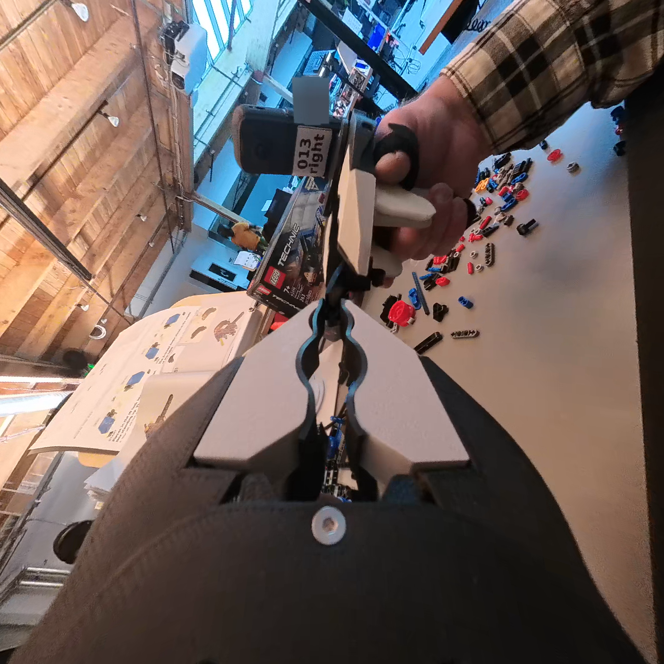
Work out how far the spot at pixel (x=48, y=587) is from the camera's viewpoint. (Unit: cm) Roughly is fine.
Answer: 474 centimeters
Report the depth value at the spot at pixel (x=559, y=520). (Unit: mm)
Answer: 53 millimeters
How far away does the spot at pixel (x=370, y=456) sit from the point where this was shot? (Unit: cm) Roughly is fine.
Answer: 7 centimeters
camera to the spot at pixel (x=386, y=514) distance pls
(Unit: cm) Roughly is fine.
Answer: 5 centimeters
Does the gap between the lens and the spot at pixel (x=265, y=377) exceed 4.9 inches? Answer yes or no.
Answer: no
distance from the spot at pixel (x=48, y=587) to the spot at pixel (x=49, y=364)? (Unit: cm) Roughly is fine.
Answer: 387 centimeters
